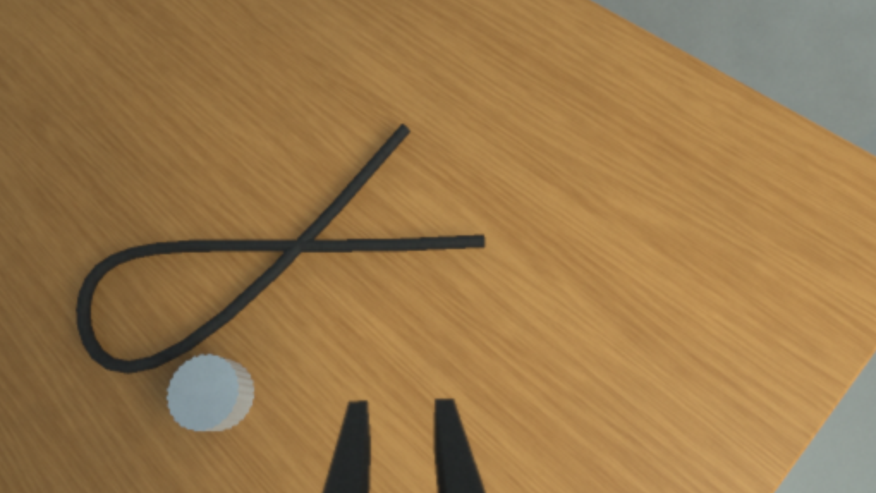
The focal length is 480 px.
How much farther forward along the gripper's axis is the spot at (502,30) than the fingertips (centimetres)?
About 23.9 centimetres along the axis.
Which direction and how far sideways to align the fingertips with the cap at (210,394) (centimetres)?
Probably 8.4 centimetres left.
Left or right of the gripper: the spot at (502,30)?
Hmm, right.
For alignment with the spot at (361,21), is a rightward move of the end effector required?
no
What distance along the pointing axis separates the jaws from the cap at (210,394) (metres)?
About 0.084 metres along the axis.
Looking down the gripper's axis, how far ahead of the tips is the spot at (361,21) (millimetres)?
Close to 257 millimetres.
